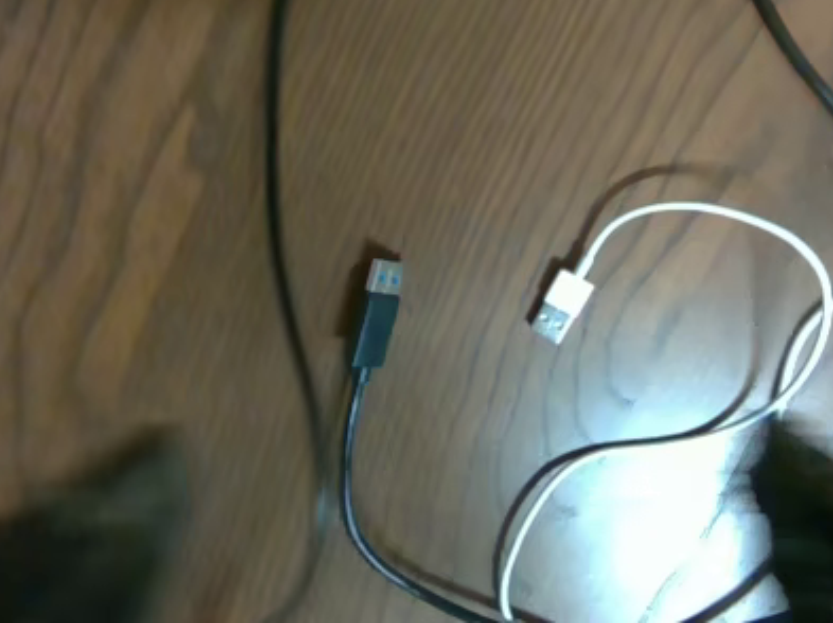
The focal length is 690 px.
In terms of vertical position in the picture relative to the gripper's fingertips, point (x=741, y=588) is further down.
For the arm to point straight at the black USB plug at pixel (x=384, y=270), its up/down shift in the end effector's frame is 4.3 centimeters down.
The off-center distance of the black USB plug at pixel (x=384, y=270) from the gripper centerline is 2.4 centimeters left.
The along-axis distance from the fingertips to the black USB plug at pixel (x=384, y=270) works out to 15.0 centimeters.
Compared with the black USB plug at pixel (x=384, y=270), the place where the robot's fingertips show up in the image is lower.
